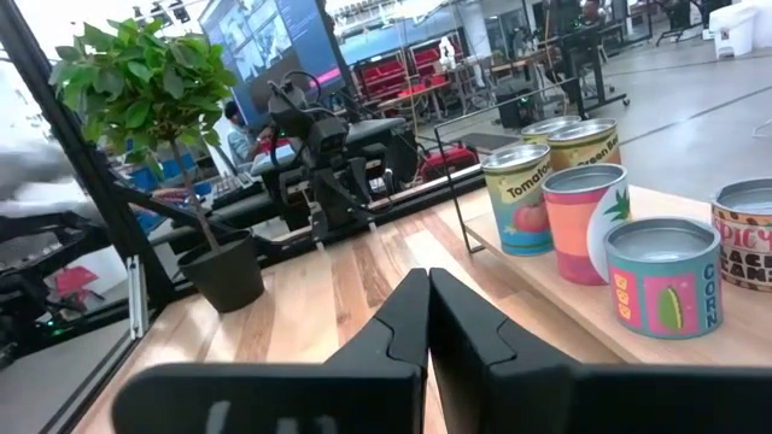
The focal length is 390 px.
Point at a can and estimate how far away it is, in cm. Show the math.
Position in the image: (660, 248)
Edges: (661, 218), (666, 338)
Size in the image = sqrt((666 - 661)**2 + (338 - 218)**2) = 120 px
Actual size ~ 8.3 cm
Distance = focal length * actual size / size in the image = 390 * 8.3 / 120 = 27.0 cm
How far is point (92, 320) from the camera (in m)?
0.768
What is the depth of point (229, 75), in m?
0.581
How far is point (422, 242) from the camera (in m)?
0.613
